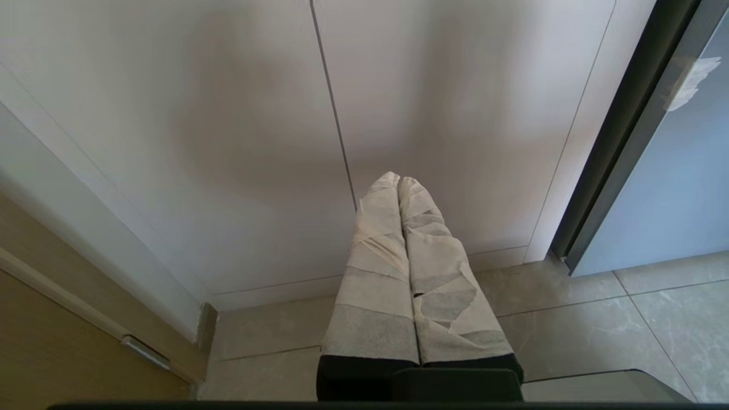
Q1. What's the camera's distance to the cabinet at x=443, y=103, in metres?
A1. 0.662 metres

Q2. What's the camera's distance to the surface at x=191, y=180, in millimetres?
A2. 710 millimetres

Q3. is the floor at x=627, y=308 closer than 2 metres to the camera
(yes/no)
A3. yes

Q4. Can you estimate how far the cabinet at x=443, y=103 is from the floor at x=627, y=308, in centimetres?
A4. 81.5 centimetres

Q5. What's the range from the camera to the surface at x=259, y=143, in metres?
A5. 0.671 metres

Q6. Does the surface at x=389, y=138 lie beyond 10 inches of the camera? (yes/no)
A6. yes

